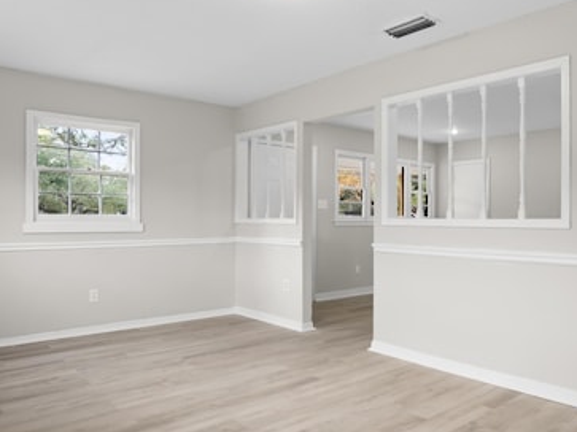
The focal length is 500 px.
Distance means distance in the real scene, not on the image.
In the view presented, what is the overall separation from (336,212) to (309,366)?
3.78m

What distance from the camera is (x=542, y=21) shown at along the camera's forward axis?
10.2 feet

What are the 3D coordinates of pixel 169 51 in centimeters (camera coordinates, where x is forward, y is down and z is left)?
(427, -137, 97)

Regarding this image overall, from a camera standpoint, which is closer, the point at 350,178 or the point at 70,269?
the point at 70,269

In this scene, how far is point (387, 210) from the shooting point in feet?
13.9

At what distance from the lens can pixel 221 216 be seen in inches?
243

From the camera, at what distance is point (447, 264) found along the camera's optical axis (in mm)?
3715

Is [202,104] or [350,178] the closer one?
[202,104]

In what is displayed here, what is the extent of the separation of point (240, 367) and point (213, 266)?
7.48ft

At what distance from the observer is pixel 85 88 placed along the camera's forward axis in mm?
5280

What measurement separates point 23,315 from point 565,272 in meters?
4.64

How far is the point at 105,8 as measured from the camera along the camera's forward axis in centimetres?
343

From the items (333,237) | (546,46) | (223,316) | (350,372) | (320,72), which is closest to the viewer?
(546,46)

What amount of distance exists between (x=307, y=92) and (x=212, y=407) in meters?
3.22

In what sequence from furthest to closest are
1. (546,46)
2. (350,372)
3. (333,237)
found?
(333,237), (350,372), (546,46)

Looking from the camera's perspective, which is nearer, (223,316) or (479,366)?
(479,366)

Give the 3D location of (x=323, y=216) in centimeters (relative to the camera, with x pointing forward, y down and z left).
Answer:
(731, 1, -54)

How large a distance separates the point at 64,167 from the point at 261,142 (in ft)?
7.22

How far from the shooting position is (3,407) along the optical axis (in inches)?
128

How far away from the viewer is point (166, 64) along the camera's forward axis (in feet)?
15.2

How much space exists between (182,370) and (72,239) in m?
2.07

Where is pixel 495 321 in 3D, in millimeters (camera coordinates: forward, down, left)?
(3364, 743, -1459)

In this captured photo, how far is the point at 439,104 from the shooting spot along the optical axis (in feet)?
18.8
